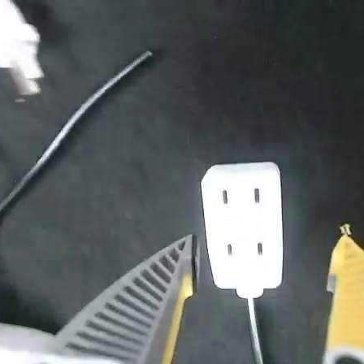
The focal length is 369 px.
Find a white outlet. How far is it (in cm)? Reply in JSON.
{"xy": [240, 203], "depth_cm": 13.9}
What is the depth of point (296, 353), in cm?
17.5
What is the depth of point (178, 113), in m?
0.16
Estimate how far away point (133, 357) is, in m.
0.08
